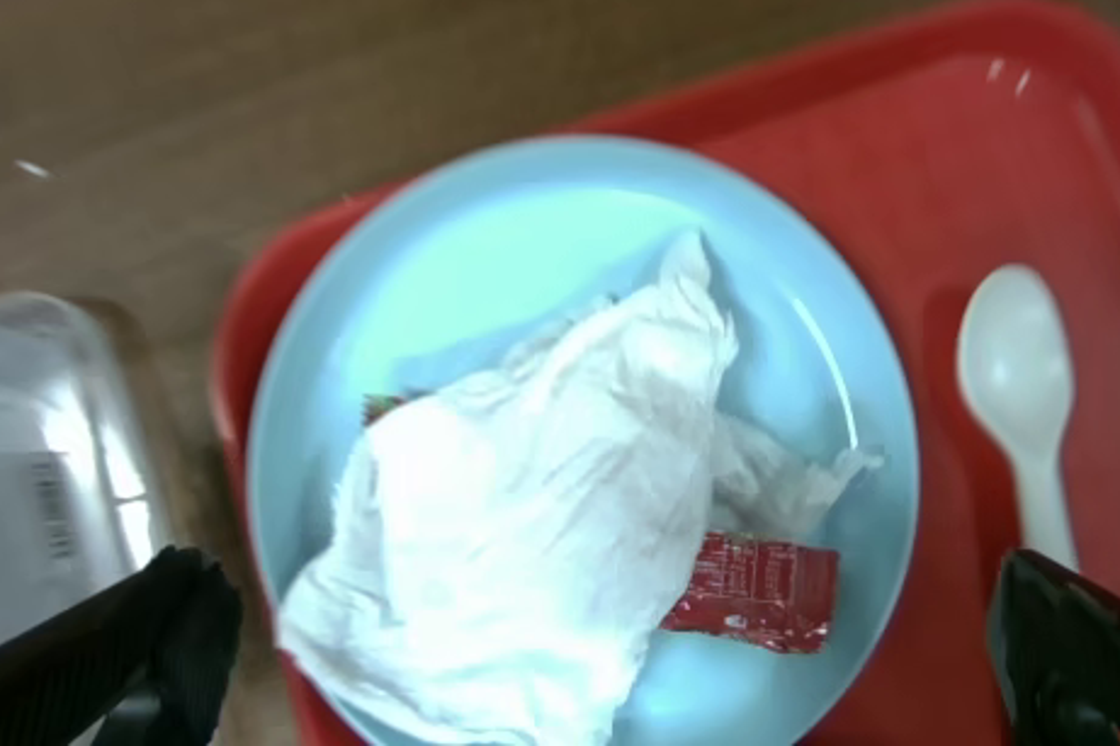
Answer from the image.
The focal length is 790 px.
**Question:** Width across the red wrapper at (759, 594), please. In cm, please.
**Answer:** 2.5

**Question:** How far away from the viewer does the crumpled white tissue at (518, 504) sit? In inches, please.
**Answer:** 8.3

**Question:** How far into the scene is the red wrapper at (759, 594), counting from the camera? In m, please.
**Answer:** 0.197

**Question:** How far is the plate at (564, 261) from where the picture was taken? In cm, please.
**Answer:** 23.7

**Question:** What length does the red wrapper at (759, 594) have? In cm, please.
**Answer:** 3.6

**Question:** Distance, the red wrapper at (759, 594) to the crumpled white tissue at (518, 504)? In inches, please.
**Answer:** 2.6

